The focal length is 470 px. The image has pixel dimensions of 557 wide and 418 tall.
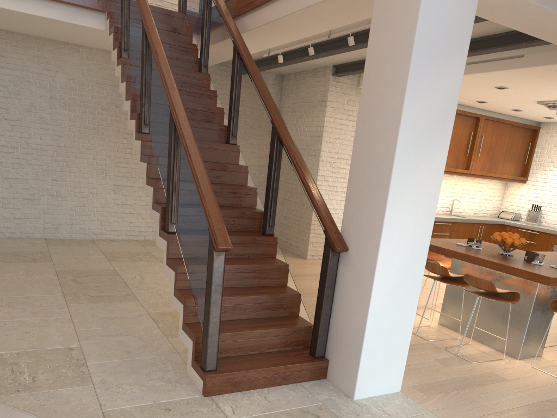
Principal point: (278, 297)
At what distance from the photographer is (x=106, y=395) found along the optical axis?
309cm

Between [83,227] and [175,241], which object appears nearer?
[175,241]

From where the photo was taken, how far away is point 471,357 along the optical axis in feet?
14.7

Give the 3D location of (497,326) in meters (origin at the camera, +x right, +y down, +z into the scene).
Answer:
(2.18, 0.29, 4.72)

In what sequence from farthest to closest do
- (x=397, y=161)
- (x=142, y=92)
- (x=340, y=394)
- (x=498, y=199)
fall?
(x=498, y=199)
(x=142, y=92)
(x=340, y=394)
(x=397, y=161)

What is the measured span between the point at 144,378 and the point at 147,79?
275cm

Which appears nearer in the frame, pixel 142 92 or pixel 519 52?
pixel 142 92

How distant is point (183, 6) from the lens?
19.8ft

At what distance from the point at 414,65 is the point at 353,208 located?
3.11 ft

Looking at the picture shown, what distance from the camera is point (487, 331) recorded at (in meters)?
4.83

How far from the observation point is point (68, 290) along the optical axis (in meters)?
5.08

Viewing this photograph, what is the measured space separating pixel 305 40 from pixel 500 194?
5912mm

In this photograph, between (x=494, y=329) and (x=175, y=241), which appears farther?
(x=494, y=329)

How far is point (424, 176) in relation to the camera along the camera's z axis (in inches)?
122

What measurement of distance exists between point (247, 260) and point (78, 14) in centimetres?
401

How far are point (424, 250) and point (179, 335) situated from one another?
75.5 inches

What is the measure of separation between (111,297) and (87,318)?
2.22 feet

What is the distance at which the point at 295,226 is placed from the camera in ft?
12.8

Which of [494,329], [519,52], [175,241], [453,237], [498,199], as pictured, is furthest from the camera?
[498,199]

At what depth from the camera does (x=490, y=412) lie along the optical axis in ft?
11.3

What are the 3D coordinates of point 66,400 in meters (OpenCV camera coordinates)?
(-1.33, 0.65, 2.98)

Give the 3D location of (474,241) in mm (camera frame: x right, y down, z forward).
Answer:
(2049, -587, 4968)

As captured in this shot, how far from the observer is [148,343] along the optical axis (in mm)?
3965
